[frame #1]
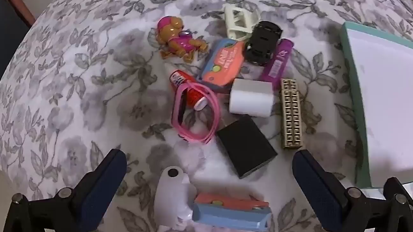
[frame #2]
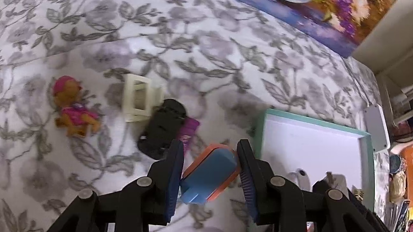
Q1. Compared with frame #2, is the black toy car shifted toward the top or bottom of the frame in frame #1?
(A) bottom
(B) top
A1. B

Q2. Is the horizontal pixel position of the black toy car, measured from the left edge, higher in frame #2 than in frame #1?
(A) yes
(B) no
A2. B

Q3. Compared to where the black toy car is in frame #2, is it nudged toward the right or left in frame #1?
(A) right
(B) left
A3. A

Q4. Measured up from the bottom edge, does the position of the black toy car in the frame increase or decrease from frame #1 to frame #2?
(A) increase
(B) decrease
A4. B

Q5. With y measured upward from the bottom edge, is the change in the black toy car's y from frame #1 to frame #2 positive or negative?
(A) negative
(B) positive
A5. A

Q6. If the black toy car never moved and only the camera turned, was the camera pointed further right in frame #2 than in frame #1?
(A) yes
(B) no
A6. A

